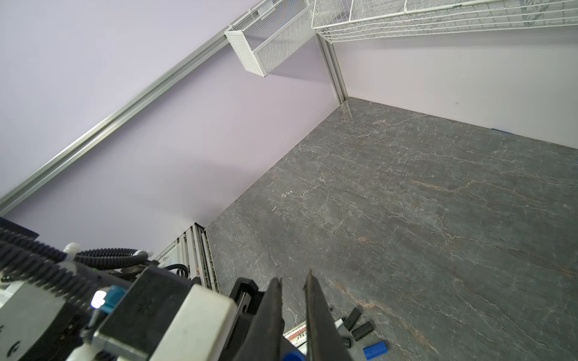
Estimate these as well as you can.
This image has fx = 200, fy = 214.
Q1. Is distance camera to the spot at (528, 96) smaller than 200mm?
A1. No.

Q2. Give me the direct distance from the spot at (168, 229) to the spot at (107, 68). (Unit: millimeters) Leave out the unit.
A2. 458

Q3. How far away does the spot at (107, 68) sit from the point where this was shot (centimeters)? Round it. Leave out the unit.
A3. 47

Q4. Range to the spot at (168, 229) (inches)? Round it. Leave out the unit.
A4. 27

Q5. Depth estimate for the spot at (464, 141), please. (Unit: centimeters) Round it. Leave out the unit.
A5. 45

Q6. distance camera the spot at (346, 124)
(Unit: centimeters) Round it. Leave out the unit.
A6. 69

